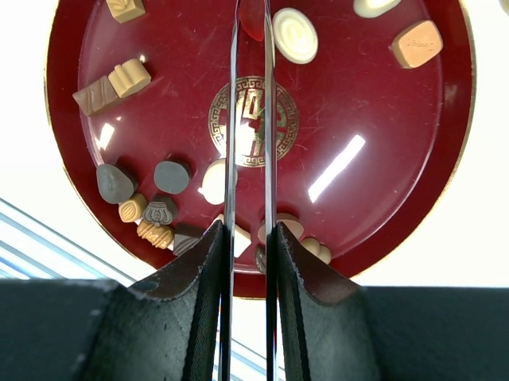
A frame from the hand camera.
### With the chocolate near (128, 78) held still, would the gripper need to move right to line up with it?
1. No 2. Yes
1

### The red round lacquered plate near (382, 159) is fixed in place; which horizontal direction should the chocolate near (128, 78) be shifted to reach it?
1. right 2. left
1

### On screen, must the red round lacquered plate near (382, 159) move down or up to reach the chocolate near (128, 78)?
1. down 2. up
2

